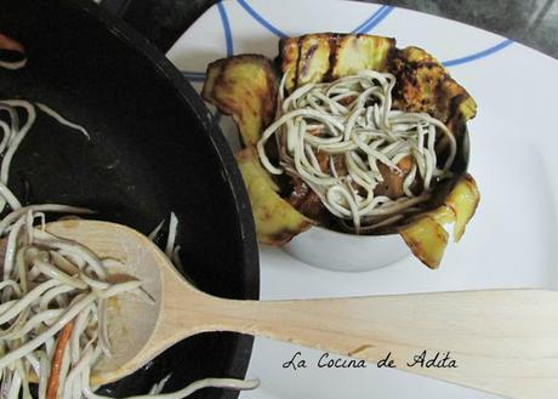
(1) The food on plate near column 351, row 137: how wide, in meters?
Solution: Roughly 0.131 meters
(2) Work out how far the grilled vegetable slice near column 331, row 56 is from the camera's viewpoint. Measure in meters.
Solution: Roughly 0.500 meters
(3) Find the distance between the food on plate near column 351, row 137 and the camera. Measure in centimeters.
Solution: Roughly 49.7 centimeters
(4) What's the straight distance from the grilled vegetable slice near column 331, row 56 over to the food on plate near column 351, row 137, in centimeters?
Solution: Roughly 3.8 centimeters
